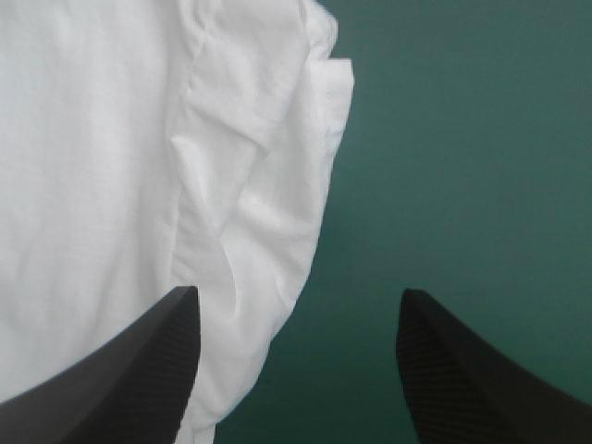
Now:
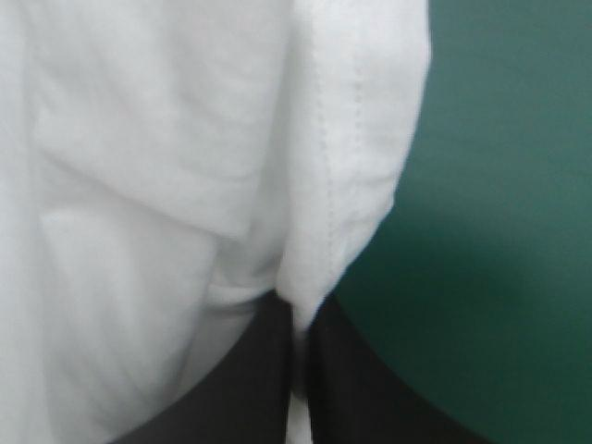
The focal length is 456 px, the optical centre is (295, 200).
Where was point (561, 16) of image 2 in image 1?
[407, 93]
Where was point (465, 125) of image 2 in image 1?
[370, 131]
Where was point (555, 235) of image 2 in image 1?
[405, 182]
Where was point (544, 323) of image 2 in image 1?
[401, 224]
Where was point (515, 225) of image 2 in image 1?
[389, 177]
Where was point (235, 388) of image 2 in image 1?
on the gripper
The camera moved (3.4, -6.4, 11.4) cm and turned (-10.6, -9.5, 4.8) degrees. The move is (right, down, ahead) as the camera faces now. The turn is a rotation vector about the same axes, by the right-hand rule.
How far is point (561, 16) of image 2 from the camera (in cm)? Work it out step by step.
Match in image 1: (407, 93)
Lens distortion: small
With the camera's turn undone = (407, 93) rotated by (10.6, 9.5, -4.8) degrees = (488, -25)
Disparity in x = 488 - 561 = -73 px
Pixels from centre = 488 - 295 = 193 px
Depth = (focal length · move right - pixels from centre · move ahead) / disparity = (456 · 3.4 - 193 · 11.4) / (-73) = (1550.4 - 2200.2) / (-73) = -649.8 / (-73) = 8.9 cm
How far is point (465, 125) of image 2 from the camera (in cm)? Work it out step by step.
Match in image 1: (370, 131)
Lens distortion: small
With the camera's turn undone = (370, 131) rotated by (10.6, 9.5, -4.8) degrees = (446, 26)
Disparity in y = 26 - 125 = -99 px
Pixels from centre = 26 - 200 = -174 px
Depth = (focal length · move down - pixels from centre · move ahead) / disparity = (456 · (-6.4) - (-174) · 11.4) / (-99) = (-2918.4 - (-1983.6)) / (-99) = -934.8 / (-99) = 9.4 cm
